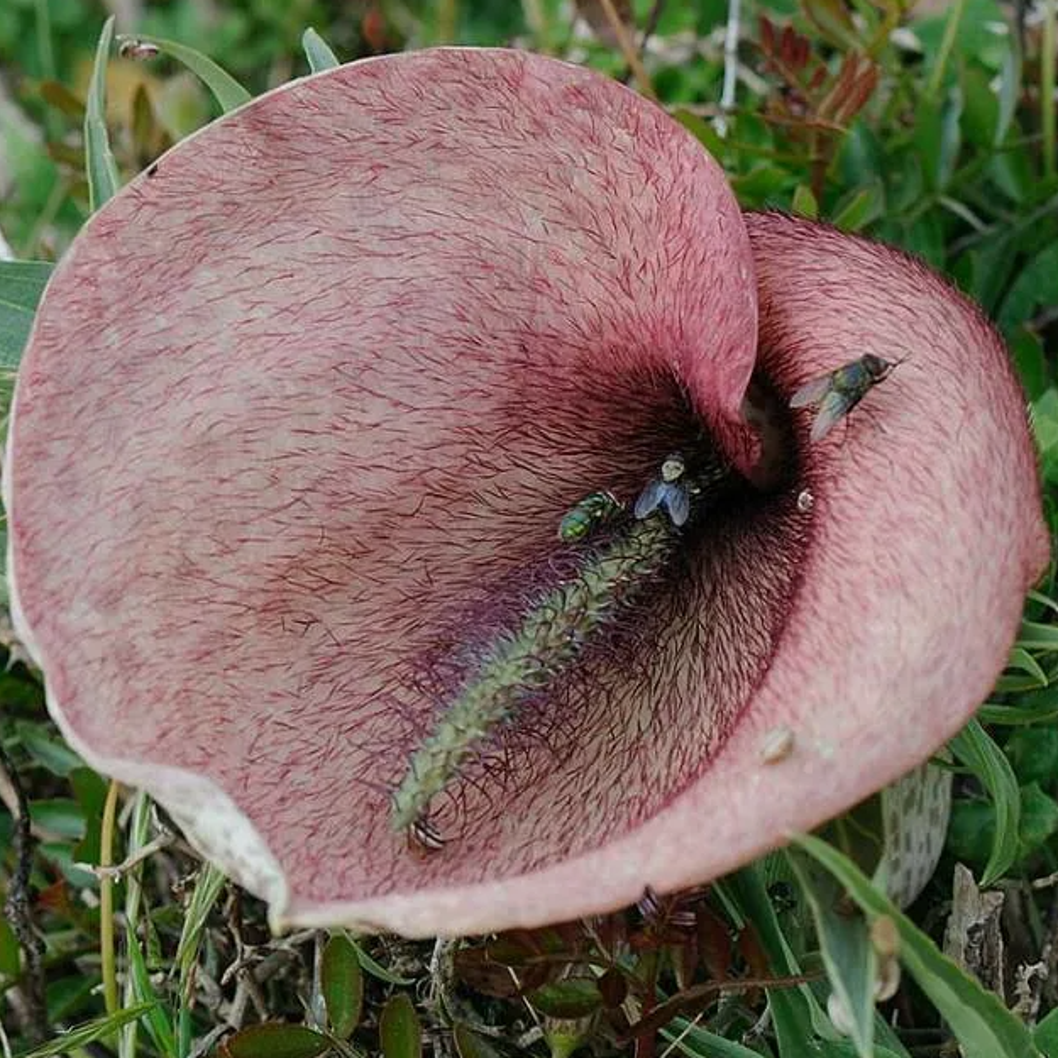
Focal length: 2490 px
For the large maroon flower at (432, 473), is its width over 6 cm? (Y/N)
Y.

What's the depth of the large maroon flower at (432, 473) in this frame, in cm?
30.5

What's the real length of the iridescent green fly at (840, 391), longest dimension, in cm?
1.2

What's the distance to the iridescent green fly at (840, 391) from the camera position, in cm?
27.0

